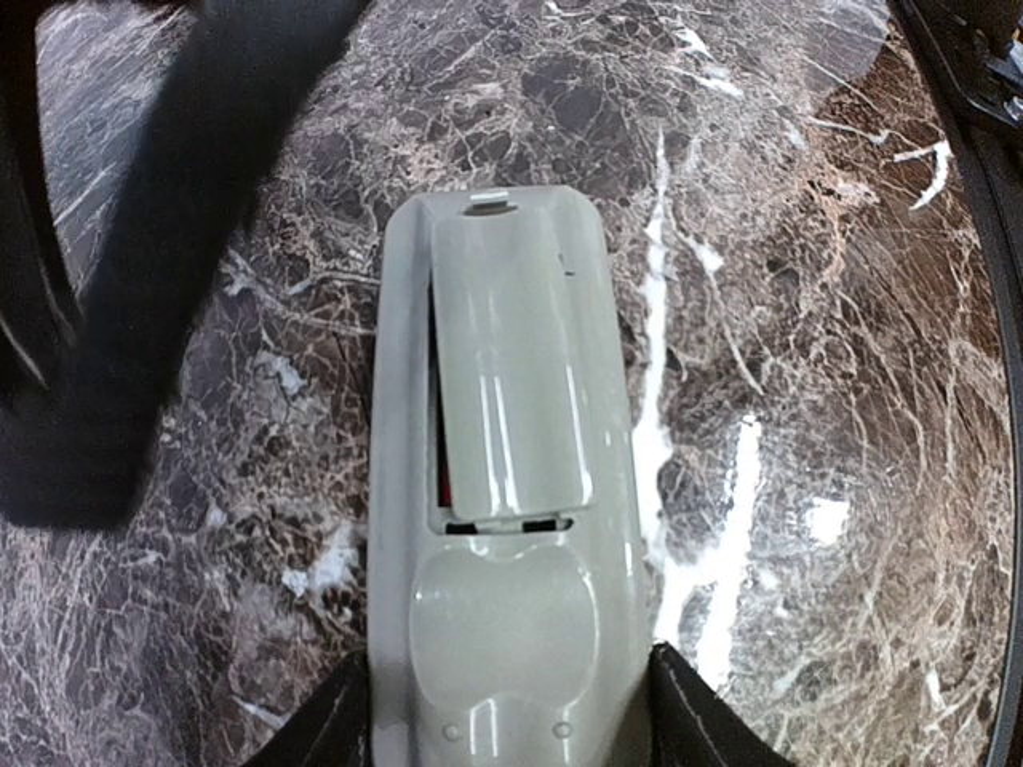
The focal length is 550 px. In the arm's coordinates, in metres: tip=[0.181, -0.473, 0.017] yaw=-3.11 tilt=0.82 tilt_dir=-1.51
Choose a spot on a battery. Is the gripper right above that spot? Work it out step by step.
Battery: at (445, 494)
Spot straight below the gripper: (510, 676)
Gap right in the picture ~ -0.010 m
Gap up in the picture ~ 0.031 m
Picture right, in the arm's axes = (cos(yaw), sin(yaw)) = (cos(-3.11), sin(-3.11)) = (-1.000, -0.032)
Picture up, in the arm's axes = (-sin(yaw), cos(yaw)) = (0.032, -1.000)
Move = gap right * picture right + gap up * picture up = -0.010 * (-1.000, -0.032) + 0.031 * (0.032, -1.000) = (0.011, -0.031) m
Target = tip + move = (0.181, -0.473) + (0.011, -0.031) = (0.192, -0.504) m
Distance to move = sqrt(0.011**2 + (-0.031)**2) = 0.033 m
Lined up (within 0.02 m)? 0.033 >= 0.02, so no
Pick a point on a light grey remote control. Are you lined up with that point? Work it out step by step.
Light grey remote control: at (512, 625)
Spot straight below the gripper: (510, 676)
Gap right in the picture ~ 0.000 m
Gap up in the picture ~ 0.010 m
Picture right, in the arm's axes = (cos(yaw), sin(yaw)) = (cos(-3.11), sin(-3.11)) = (-1.000, -0.032)
Picture up, in the arm's axes = (-sin(yaw), cos(yaw)) = (0.032, -1.000)
Move = gap right * picture right + gap up * picture up = 0.000 * (-1.000, -0.032) + 0.010 * (0.032, -1.000) = (0.000, -0.010) m
Target = tip + move = (0.181, -0.473) + (0.000, -0.010) = (0.181, -0.483) m
Distance to move = sqrt(0.000**2 + (-0.010)**2) = 0.010 m
Lined up (within 0.02 m)? 0.010 < 0.02, so yes
